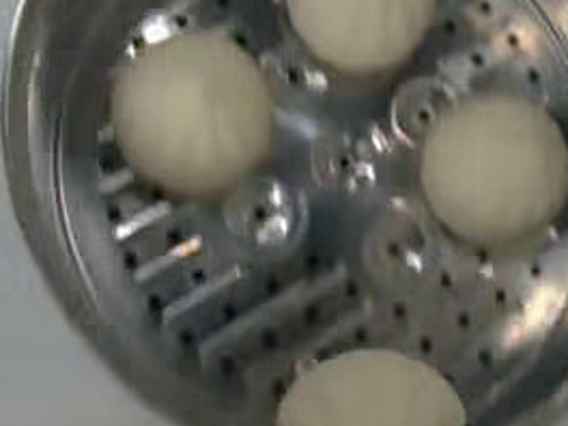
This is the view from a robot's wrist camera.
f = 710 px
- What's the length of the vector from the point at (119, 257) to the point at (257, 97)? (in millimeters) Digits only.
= 102
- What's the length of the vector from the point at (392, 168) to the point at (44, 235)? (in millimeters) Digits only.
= 178
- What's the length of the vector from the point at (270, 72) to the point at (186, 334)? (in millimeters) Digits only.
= 141
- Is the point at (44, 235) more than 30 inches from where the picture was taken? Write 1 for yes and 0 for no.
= 0
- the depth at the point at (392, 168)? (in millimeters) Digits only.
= 374
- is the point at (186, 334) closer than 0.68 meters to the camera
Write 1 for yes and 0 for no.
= 1
